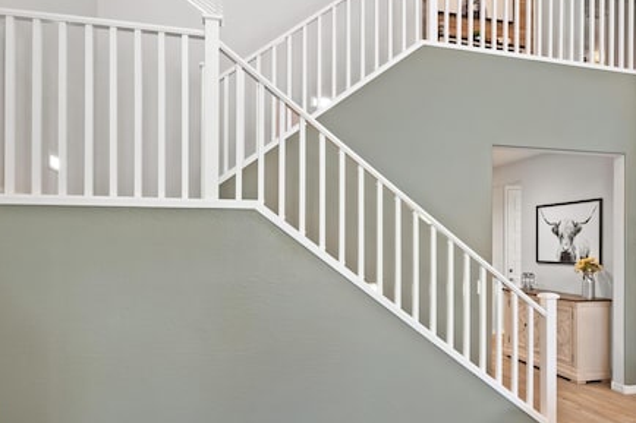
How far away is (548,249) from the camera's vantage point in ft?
20.3

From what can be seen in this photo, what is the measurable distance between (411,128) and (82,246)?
265 cm

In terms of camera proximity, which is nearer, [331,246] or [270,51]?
[331,246]

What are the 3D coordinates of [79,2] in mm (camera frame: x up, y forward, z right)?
(1657, 4209, -1877)

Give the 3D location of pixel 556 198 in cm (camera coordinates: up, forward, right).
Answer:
(17, 608, 309)

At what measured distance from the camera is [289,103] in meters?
2.76

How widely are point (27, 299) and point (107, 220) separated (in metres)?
0.52

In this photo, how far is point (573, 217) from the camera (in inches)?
223

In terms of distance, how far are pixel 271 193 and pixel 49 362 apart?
195 cm

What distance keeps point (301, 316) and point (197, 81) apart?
2942mm

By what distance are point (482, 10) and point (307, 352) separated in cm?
317

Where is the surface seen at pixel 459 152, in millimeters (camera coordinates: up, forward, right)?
(503, 4155, 1229)

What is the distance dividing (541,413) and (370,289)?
1439 mm

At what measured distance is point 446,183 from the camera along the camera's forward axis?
412 centimetres

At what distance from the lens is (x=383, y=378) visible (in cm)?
274

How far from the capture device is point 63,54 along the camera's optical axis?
257cm

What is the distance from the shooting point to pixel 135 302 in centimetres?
255

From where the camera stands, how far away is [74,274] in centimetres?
251

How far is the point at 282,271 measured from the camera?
267cm

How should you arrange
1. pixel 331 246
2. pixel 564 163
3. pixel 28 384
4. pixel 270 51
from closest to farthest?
pixel 28 384, pixel 331 246, pixel 270 51, pixel 564 163

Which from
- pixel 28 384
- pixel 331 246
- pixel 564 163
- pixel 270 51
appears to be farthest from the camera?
pixel 564 163

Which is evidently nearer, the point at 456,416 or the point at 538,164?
the point at 456,416

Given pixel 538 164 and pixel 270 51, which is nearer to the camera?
pixel 270 51
